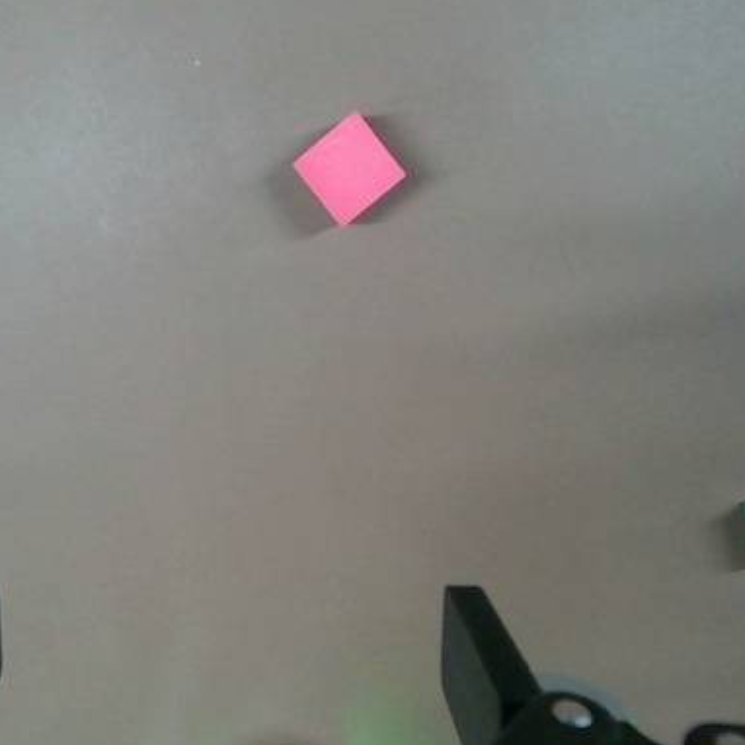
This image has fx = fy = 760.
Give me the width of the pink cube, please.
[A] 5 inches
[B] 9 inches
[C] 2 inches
C
